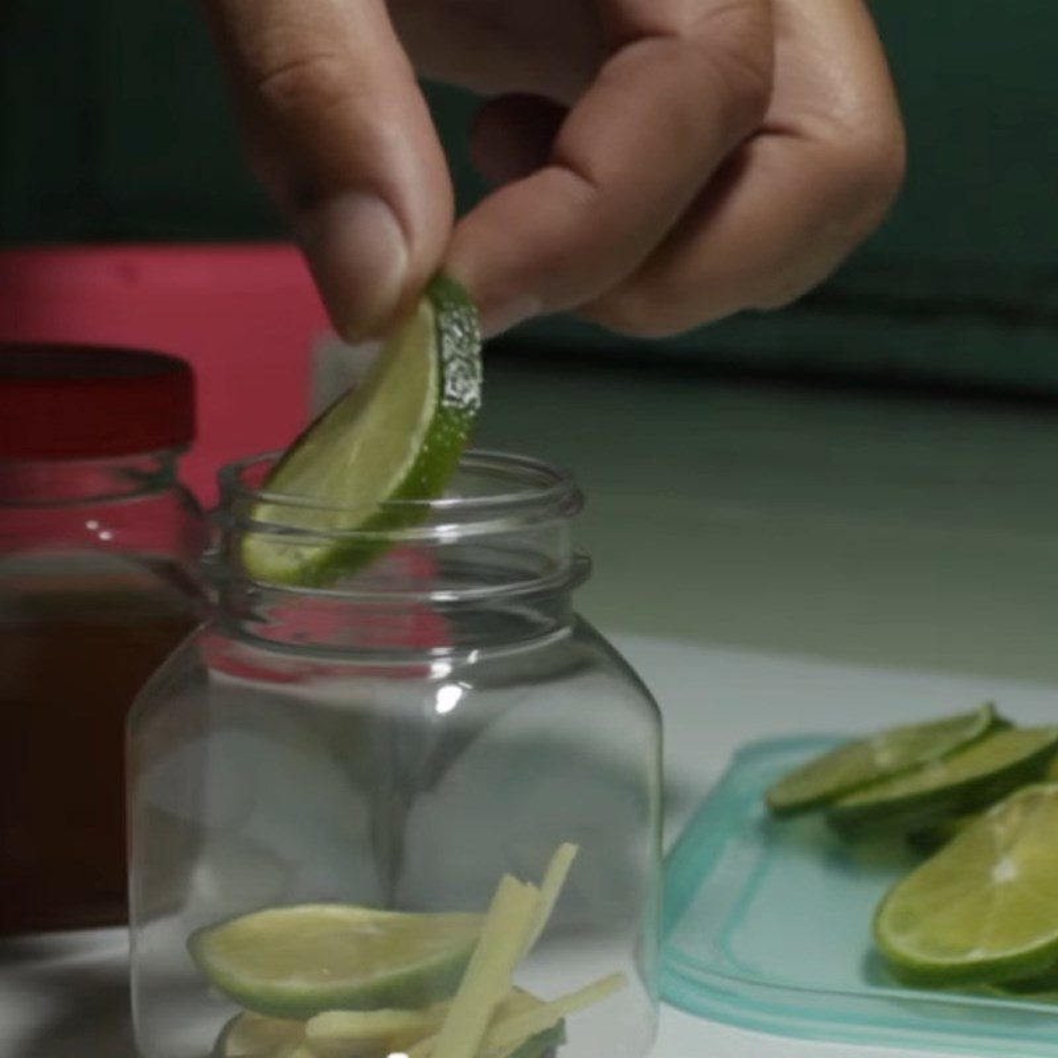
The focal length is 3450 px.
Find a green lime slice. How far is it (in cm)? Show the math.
Position in the image: (374, 450)
Opposite edges: (274, 582), (475, 310)
Size in the image = sqrt((475 - 274)^2 + (582 - 310)^2) = 338 px
Actual size: about 4.4 cm
Depth = focal length * actual size / size in the image = 3450 * 4.4 / 338 = 44.9 cm
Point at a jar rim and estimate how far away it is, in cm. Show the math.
Position in the image: (484, 504)
Opposite edges: (222, 491), (582, 496)
Size in the image = sqrt((582 - 222)^2 + (496 - 491)^2) = 360 px
Actual size: about 4.8 cm
Depth = focal length * actual size / size in the image = 3450 * 4.8 / 360 = 46.0 cm
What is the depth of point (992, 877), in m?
0.519
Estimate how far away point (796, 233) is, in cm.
59.4
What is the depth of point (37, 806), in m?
0.496
